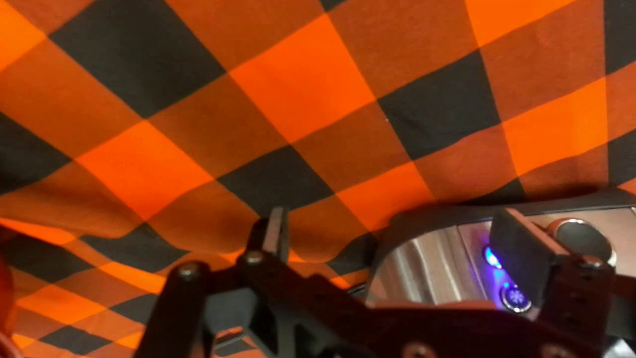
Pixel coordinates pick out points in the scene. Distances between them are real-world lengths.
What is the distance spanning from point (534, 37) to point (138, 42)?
13.1 centimetres

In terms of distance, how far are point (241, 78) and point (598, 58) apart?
0.128 m

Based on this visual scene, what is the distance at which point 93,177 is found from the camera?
0.516ft

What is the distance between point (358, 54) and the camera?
0.124 metres

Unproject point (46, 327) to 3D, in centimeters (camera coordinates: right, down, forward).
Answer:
(-19.4, 10.5, 26.0)

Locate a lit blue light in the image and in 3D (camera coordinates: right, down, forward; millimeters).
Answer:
[493,258], at (76, 34, 158)

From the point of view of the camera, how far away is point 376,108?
14.0cm

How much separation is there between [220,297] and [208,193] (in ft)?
0.226

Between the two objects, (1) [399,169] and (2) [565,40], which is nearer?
(2) [565,40]

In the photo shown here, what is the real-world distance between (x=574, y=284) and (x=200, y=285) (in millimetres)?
102

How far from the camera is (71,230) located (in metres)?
0.176

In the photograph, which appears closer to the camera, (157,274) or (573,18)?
(573,18)

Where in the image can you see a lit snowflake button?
(517,298)

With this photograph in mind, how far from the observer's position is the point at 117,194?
0.165 meters

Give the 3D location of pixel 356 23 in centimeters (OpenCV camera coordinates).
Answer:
(1.2, -5.0, 11.7)

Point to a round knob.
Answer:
[582, 241]

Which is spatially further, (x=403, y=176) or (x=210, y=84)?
(x=403, y=176)

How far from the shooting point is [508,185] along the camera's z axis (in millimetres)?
175

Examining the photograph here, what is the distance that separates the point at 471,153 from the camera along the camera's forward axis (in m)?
0.159

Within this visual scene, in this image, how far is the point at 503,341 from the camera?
86 millimetres
